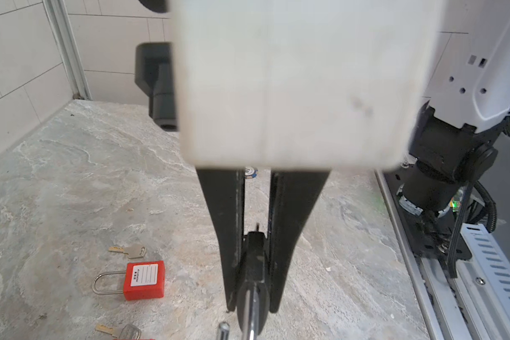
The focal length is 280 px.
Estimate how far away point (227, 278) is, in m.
0.123
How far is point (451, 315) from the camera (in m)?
0.327
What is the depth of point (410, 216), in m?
0.426
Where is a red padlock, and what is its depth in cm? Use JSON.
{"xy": [142, 273], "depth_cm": 34.5}
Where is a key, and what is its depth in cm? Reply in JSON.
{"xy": [123, 333], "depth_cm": 31.3}
